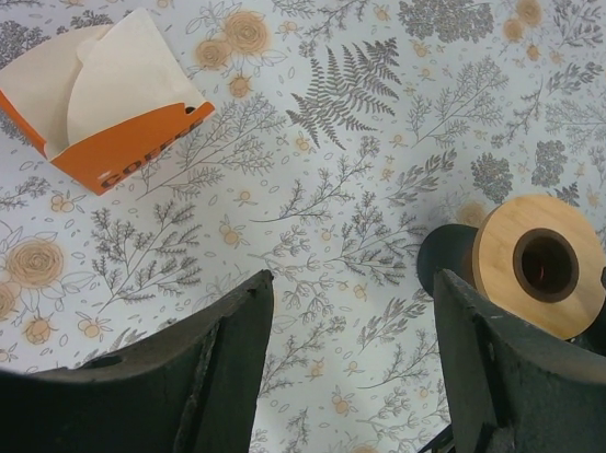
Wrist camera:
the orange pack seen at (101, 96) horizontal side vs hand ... Left
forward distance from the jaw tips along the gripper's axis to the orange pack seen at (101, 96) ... 197 millimeters
